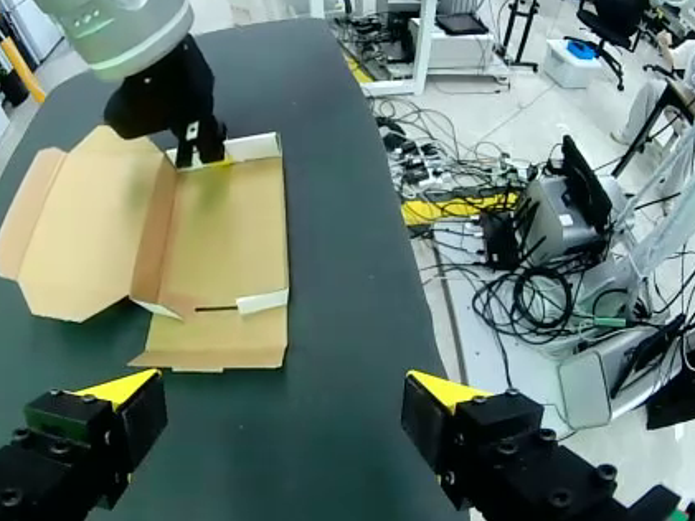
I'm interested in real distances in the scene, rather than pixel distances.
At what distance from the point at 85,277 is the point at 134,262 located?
0.167 ft

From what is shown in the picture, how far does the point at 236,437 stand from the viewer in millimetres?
260

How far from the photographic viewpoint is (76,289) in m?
0.241

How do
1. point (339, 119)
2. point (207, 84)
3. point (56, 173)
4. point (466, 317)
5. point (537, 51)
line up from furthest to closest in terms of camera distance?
1. point (537, 51)
2. point (466, 317)
3. point (339, 119)
4. point (56, 173)
5. point (207, 84)

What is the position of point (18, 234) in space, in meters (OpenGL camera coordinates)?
(-0.321, 0.024, -0.230)

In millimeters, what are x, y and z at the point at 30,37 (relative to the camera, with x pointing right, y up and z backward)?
(-3135, 2375, -1874)

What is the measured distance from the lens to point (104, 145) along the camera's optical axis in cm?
32.1

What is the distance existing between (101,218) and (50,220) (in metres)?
0.064

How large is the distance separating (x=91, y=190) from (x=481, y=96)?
1.931 m

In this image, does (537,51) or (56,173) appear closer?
(56,173)

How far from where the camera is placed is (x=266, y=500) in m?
0.235

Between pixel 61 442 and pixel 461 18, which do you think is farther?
pixel 461 18

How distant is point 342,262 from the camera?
13.42 inches

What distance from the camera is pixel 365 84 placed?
158.3 centimetres

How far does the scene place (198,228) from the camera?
1.150 feet

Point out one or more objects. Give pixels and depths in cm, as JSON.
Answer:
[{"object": "box", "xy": [202, 236], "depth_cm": 34.7}]

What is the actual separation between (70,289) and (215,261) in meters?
0.150

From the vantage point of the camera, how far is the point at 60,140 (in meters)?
0.436
